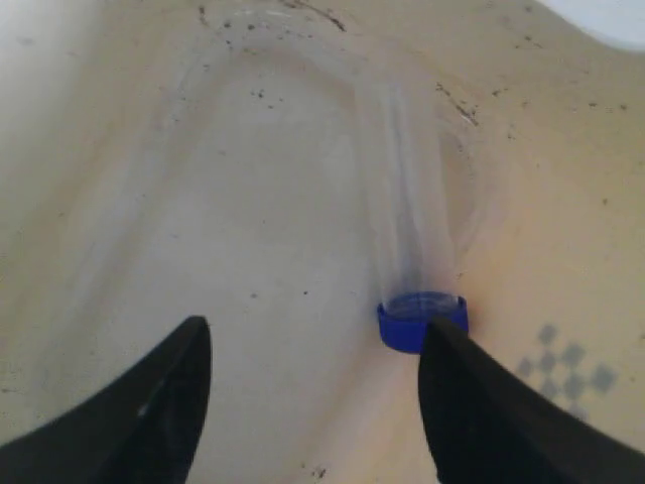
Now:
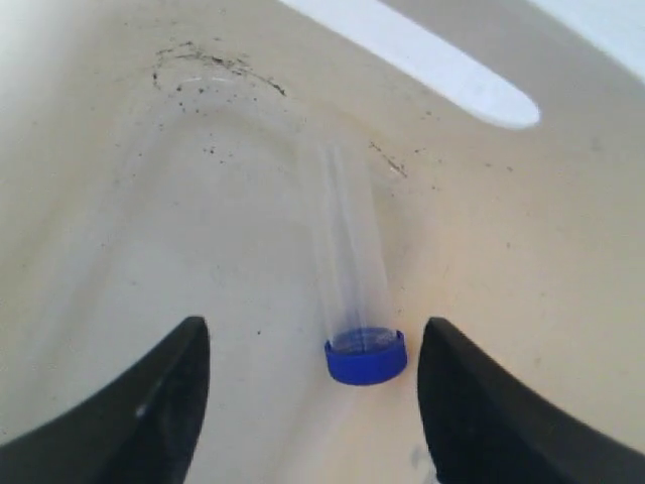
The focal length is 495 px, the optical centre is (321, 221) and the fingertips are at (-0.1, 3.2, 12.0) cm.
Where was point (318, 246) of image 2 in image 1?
[375, 201]
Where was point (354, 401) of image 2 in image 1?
[406, 371]
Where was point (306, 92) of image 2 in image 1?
[369, 26]
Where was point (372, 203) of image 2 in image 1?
[437, 154]
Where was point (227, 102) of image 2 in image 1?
[279, 39]
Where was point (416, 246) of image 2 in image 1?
[485, 203]
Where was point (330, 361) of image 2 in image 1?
[382, 326]
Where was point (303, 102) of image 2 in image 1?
[365, 38]
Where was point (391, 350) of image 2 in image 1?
[453, 317]
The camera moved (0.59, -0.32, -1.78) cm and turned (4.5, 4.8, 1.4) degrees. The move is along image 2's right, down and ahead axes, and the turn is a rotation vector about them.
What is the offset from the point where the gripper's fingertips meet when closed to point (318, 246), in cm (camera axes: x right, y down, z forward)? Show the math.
Same point in image 1: (375, 201)
Lens distortion: small
With the camera's turn undone = (375, 201) rotated by (-4.5, -4.8, -1.4) degrees = (333, 239)
Shift in x = 333 - 318 = 15 px
Pixels from centre = 333 - 321 = 12 px
Depth = (focal length × move right - pixels from centre × move ahead) / shift = (495 × 0.59 - 12 × (-1.78)) / 15 = (292.05 - (-21.36)) / 15 = 313.41 / 15 = 20.9 cm
Right of the camera = (x - centre x) × depth / focal length = (318 - 321) × 20.9 / 495 = -0.1 cm
Down from the camera = (y - centre y) × depth / focal length = (246 - 221) × 20.9 / 495 = 1.1 cm
Offset = (right, down, depth) - fingertips = (-0.1, 1.1, 20.9) - (-0.1, 3.2, 12.0) = (0.0, -2.1, 8.9) cm
Is that point where the fingertips would close? no
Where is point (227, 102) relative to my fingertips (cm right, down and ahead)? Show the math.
Same point in image 1: (279, 39)
Lens distortion: small
With the camera's turn undone = (279, 39) rotated by (-4.5, -4.8, -1.4) degrees = (234, 82)
Shift in y = 82 - 102 = -20 px
Pixels from centre = 82 - 221 = -139 px
Depth = (focal length × move down - pixels from centre × move ahead) / shift = (495 × (-0.32) - (-139) × (-1.78)) / (-20) = (-158.4 - 247.42) / (-20) = -405.82 / (-20) = 20.3 cm
Right of the camera = (x - centre x) × depth / focal length = (227 - 321) × 20.3 / 495 = -3.9 cm
Down from the camera = (y - centre y) × depth / focal length = (102 - 221) × 20.3 / 495 = -4.9 cm
Offset = (right, down, depth) - fingertips = (-3.9, -4.9, 20.3) - (-0.1, 3.2, 12.0) = (-3.8, -8.1, 8.3) cm
Is that point where the fingertips would close? no
